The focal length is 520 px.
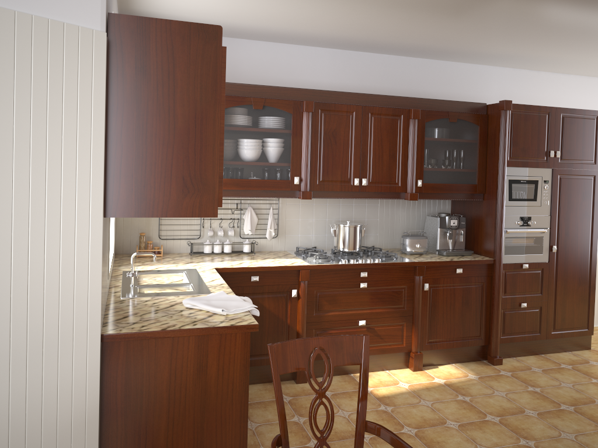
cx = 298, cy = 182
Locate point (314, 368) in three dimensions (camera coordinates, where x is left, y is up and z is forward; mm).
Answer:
(-108, -1306, 3616)

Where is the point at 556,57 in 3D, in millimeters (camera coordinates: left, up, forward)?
(-2117, 1030, 4238)

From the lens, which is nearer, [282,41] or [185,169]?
[185,169]

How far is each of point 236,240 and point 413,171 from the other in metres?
1.44

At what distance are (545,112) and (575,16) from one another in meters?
1.12

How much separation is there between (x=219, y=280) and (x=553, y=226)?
2.83 m

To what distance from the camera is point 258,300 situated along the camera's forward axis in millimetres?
3450

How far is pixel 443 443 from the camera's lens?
9.18 ft

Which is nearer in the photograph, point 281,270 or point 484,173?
point 281,270

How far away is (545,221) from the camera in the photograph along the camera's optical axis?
4178 mm

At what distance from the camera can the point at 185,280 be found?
302 cm

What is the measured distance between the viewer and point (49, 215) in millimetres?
1752

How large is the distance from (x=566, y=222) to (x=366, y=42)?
221 cm

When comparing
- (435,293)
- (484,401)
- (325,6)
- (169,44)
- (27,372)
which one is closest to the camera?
(27,372)

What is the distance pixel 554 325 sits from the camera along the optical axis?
4.24 m

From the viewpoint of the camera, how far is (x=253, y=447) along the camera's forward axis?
269 centimetres

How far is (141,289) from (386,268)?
1.78 metres

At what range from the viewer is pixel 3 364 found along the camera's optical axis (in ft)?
5.44

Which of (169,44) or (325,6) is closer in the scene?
(169,44)

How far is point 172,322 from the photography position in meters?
2.13

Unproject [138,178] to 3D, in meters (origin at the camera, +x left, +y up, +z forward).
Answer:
(0.62, 0.02, 2.01)

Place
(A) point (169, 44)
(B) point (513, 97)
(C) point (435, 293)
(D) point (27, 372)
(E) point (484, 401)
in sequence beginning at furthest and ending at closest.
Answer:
(B) point (513, 97), (C) point (435, 293), (E) point (484, 401), (A) point (169, 44), (D) point (27, 372)

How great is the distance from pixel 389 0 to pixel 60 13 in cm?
185
